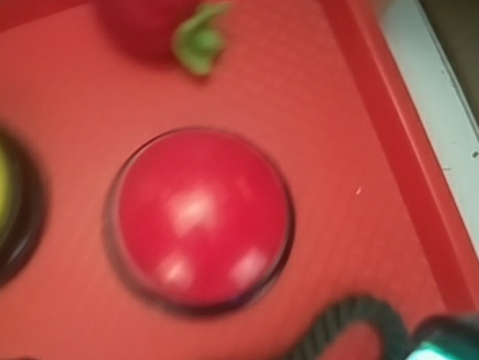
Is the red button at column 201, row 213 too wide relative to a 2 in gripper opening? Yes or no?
yes
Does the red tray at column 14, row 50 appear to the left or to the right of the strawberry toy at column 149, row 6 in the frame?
left
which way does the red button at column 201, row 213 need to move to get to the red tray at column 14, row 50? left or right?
left
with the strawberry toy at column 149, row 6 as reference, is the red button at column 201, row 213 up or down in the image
down
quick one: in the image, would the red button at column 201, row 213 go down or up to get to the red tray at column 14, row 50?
up
